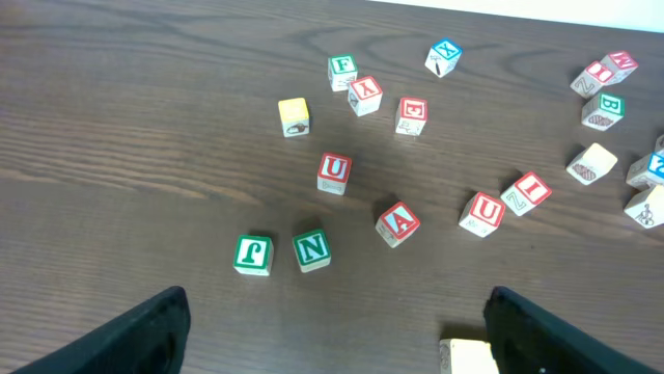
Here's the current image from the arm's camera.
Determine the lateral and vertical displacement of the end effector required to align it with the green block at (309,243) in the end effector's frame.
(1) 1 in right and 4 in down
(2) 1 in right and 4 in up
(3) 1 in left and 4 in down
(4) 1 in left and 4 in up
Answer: (3) 1 in left and 4 in down
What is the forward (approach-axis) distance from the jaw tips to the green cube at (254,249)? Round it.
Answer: 7 in
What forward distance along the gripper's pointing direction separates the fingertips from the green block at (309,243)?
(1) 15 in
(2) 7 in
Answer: (2) 7 in
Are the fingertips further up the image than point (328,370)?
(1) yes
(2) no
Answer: (1) yes
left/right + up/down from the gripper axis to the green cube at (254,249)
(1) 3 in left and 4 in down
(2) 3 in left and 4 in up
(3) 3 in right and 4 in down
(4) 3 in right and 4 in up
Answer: (1) 3 in left and 4 in down
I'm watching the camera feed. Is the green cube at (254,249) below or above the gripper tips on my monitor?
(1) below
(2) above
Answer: (2) above
